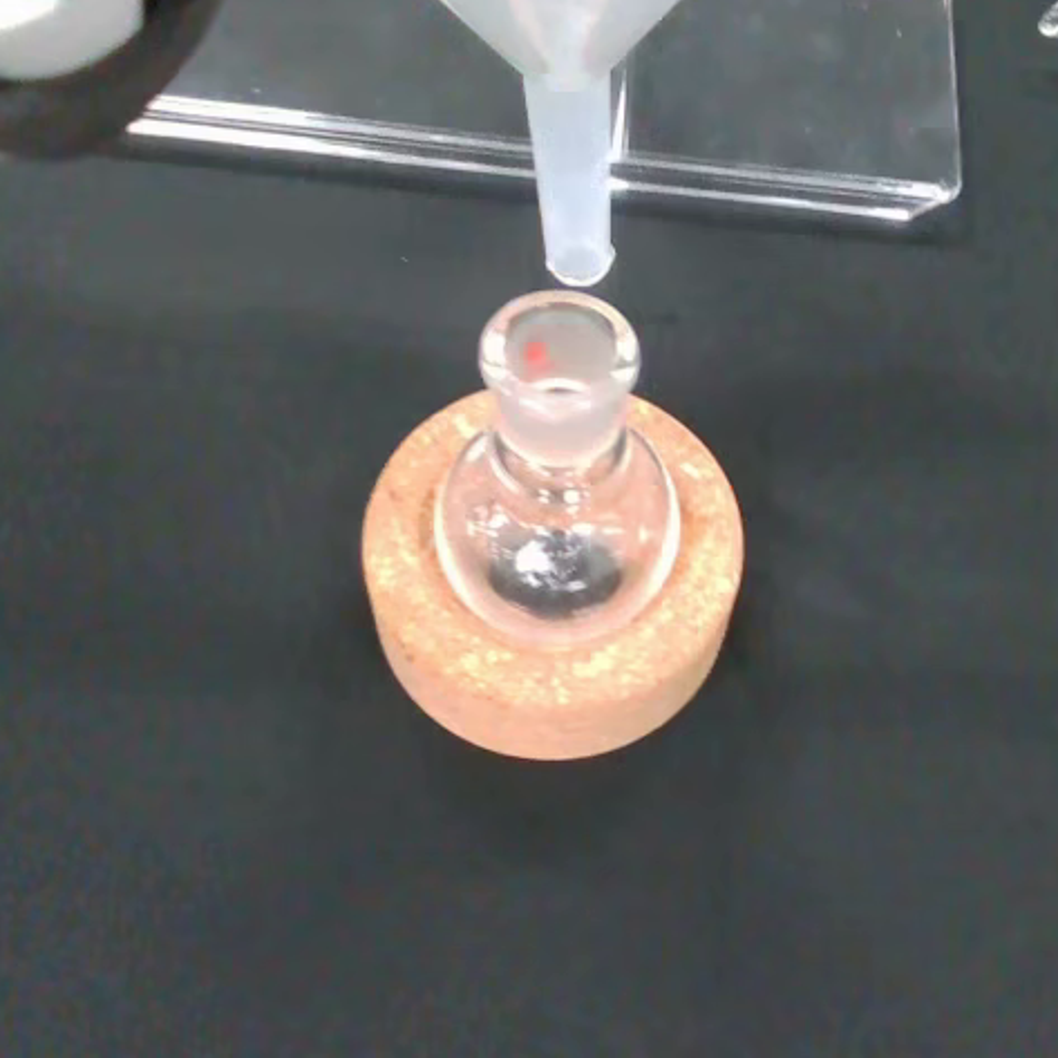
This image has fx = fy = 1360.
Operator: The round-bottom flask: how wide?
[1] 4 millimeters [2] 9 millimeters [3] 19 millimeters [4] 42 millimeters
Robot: 4
